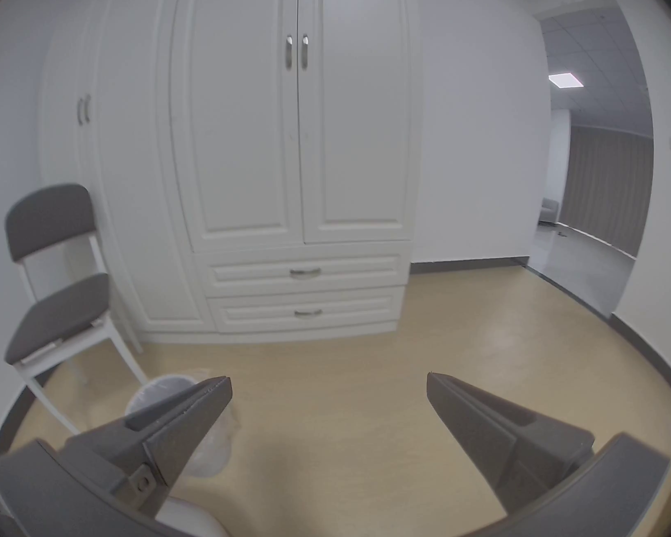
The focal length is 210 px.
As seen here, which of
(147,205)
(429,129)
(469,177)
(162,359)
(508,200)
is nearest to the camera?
(147,205)

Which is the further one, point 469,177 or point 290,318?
point 469,177

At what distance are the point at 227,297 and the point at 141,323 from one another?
1.652 feet

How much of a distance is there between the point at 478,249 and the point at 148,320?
2118 mm

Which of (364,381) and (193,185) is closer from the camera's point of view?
(193,185)

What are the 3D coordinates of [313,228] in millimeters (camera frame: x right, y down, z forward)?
(-70, -132, 694)

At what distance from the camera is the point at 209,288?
2.358 feet

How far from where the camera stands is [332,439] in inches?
20.64

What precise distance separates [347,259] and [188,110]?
714 mm

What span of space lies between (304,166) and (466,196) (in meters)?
1.187

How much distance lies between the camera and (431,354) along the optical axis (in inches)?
32.71

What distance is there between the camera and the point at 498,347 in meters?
0.838

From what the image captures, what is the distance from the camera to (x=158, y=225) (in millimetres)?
589

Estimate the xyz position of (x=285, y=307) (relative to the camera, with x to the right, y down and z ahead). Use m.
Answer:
(-0.193, 0.151, 0.808)

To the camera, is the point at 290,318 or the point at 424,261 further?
the point at 424,261

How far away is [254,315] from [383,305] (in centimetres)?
53.0

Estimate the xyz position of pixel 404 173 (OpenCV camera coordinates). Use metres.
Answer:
(0.231, -0.314, 0.656)

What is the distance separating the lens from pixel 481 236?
143.0cm

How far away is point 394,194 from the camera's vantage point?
2.243 feet

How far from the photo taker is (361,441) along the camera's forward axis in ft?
1.699

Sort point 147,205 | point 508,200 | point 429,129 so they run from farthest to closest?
point 508,200, point 429,129, point 147,205

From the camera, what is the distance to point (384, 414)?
0.598 metres

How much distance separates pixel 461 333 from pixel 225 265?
3.566ft
